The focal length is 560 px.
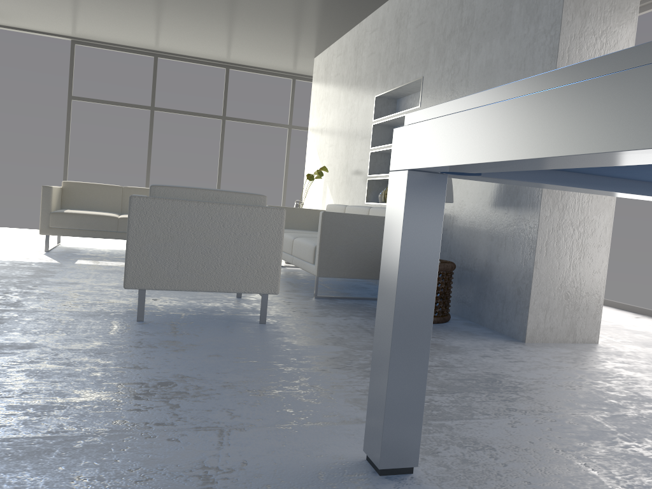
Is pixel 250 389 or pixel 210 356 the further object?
pixel 210 356

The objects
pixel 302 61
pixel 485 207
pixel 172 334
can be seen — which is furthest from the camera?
pixel 302 61

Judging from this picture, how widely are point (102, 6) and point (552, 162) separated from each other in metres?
6.16

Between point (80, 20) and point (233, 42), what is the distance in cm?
174

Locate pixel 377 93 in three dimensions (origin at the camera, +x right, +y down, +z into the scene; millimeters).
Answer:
(471, -1372, 5123)

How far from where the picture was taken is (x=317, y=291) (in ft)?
12.5

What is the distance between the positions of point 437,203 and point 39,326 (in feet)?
6.30

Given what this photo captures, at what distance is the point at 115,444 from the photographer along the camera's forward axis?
1370mm

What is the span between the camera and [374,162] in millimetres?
5219

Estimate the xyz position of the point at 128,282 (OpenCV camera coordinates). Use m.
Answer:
(-0.92, 0.18, 2.64)

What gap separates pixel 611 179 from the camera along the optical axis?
4.62ft

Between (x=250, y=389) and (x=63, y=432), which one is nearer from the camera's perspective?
(x=63, y=432)

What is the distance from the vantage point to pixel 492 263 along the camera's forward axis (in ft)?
10.8

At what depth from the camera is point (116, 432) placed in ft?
4.71

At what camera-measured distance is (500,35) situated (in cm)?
336

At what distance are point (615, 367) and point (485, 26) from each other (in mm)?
2164

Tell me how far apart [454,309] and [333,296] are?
32.0 inches

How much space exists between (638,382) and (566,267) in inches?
30.8

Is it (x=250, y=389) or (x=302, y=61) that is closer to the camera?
(x=250, y=389)

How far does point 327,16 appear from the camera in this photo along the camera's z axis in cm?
558

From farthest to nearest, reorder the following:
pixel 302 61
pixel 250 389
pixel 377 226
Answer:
pixel 302 61 → pixel 377 226 → pixel 250 389

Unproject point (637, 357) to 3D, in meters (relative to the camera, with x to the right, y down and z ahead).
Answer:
(1.57, 0.57, 2.86)

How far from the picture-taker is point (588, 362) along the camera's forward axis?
8.72ft
